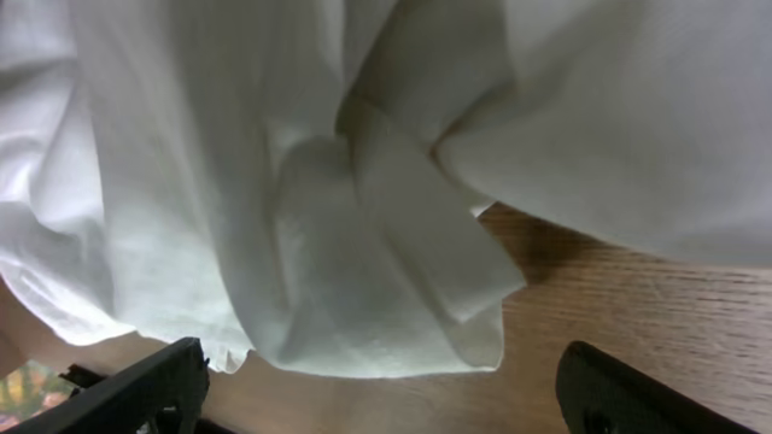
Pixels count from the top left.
(1) Q: how far are the fingertips from the white fabric near 313,205? Answer in centimeters.
Solution: Around 4.1 cm
